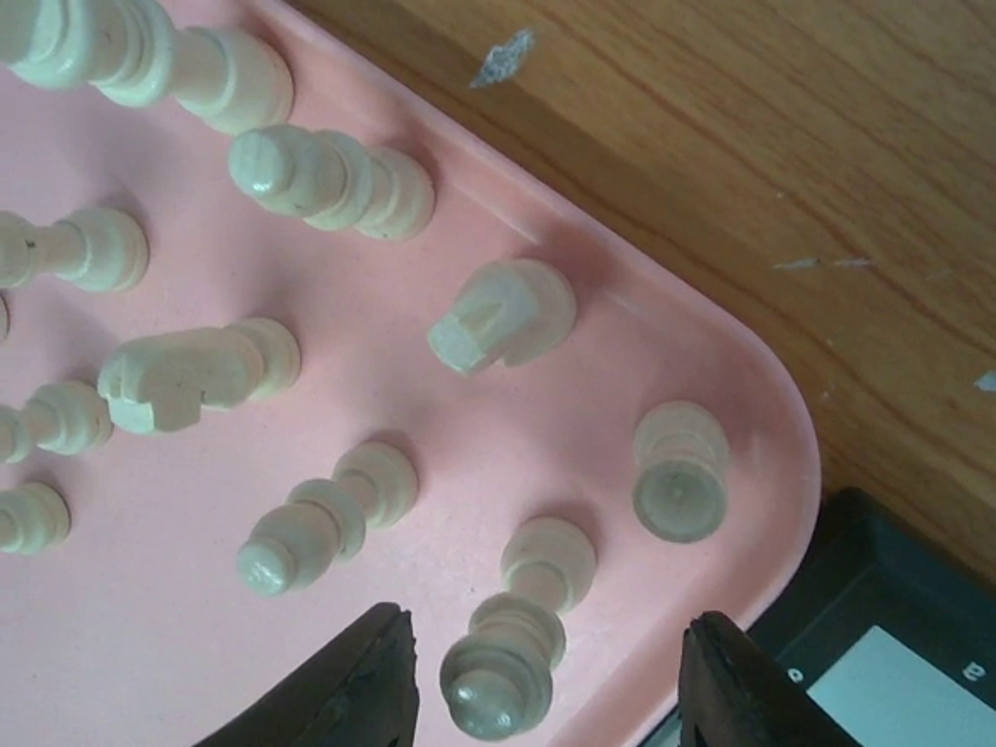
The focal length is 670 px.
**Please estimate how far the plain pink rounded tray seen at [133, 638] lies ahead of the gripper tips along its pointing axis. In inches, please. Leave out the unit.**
1.9

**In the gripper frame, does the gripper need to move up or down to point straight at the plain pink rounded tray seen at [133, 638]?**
down

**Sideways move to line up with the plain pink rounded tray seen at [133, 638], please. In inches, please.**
left: 4.0

